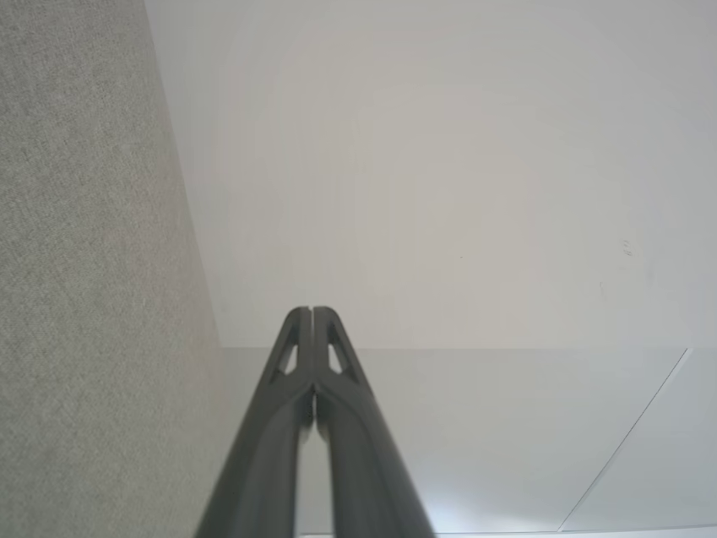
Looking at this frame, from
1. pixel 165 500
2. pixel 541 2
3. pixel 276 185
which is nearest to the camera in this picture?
pixel 165 500

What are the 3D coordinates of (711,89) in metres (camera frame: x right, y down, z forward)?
(0.414, -0.211, 0.494)

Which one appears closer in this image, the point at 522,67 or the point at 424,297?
the point at 522,67

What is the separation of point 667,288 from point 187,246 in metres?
0.74

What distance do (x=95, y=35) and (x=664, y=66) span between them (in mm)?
576

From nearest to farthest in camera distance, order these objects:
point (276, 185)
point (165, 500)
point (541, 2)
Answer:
point (165, 500) → point (541, 2) → point (276, 185)

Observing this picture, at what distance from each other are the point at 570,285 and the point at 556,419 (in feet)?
1.22

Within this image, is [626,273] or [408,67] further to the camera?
[626,273]

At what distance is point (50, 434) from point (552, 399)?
90.2 centimetres

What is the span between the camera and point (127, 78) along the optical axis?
0.25m

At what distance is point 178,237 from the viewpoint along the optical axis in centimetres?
35.0

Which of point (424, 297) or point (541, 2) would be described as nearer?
point (541, 2)

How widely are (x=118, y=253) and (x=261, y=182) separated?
0.38 meters

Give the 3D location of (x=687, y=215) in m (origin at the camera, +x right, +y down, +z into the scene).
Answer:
(0.468, -0.077, 0.617)

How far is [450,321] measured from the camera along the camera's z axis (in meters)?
0.76

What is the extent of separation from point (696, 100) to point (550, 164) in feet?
0.56

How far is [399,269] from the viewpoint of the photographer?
2.271 ft

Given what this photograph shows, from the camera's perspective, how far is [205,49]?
0.49 meters

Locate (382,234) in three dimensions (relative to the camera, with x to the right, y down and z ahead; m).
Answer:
(0.037, -0.055, 0.653)

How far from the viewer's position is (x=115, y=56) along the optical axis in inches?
9.33

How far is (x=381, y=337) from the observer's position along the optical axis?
0.78m

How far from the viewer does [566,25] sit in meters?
0.46

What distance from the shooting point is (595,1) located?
0.44 m
